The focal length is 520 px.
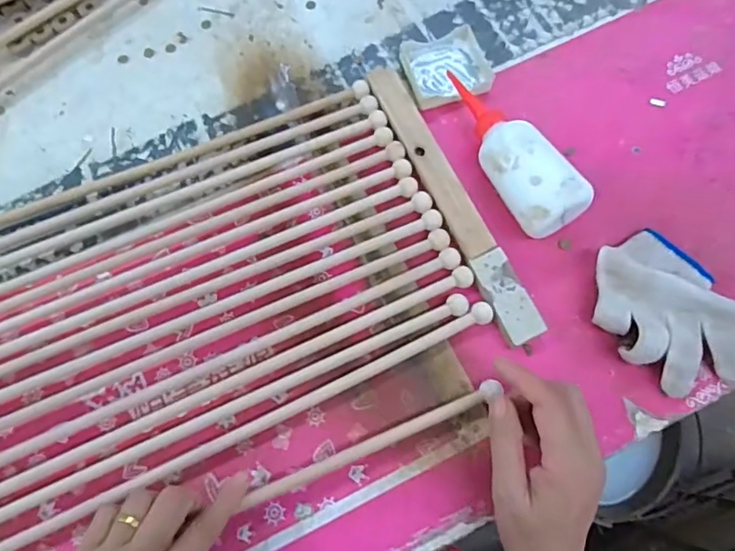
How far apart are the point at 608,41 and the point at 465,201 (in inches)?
9.53

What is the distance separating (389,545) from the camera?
402 millimetres

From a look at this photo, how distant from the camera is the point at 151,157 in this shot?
499mm

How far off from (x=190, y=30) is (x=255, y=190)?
20.4 centimetres

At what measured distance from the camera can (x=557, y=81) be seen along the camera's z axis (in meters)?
0.518

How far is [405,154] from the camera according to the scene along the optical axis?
48.2 centimetres

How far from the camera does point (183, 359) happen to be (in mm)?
442

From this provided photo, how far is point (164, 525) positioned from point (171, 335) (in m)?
0.155

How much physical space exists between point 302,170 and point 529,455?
0.311m

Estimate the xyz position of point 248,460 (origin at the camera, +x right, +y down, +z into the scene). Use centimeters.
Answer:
(-9.6, 14.9, 41.9)

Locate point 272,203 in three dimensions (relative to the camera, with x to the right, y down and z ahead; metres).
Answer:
(-0.089, -0.067, 0.483)

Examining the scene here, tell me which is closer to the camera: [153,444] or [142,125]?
[153,444]

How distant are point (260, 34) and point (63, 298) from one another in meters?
0.326

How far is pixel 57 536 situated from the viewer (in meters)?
0.405

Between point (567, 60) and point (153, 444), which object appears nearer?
point (153, 444)

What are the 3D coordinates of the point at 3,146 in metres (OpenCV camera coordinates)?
(-0.360, -0.127, 0.507)

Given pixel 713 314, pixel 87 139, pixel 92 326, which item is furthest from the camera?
pixel 87 139

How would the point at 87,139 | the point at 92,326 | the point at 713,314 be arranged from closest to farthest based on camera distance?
the point at 713,314, the point at 92,326, the point at 87,139

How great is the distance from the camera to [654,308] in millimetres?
421

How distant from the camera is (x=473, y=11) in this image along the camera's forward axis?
542 millimetres

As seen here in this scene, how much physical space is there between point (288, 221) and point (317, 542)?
0.268 metres

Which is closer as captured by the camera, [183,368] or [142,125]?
[183,368]

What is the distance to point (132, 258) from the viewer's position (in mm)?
471
